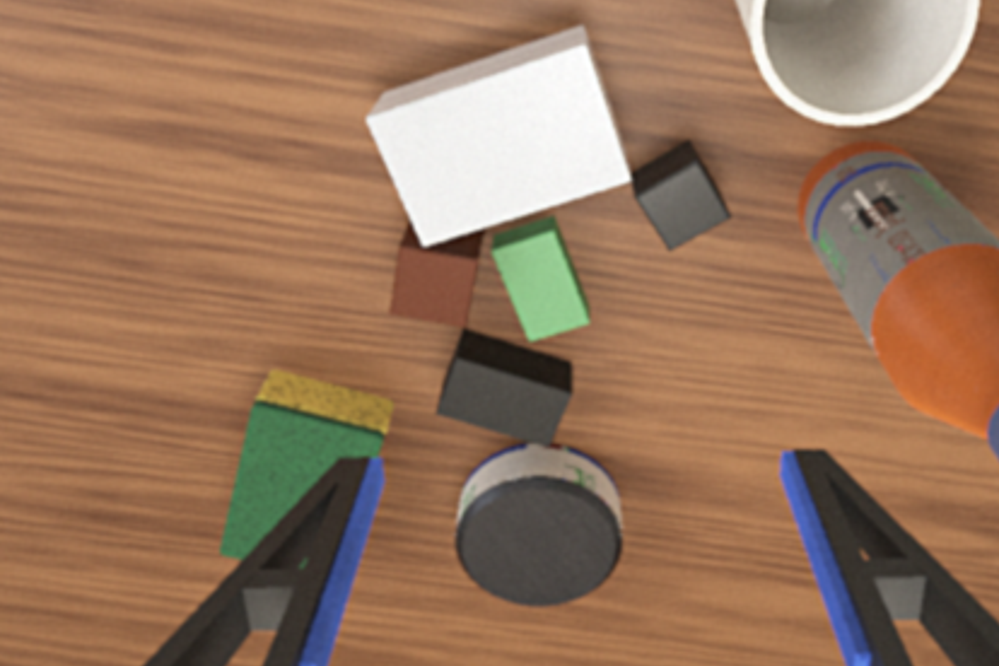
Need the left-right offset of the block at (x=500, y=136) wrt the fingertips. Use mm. 30 mm left
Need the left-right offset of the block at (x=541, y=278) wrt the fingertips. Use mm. 15 mm left
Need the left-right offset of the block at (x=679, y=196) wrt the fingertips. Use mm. 44 mm right
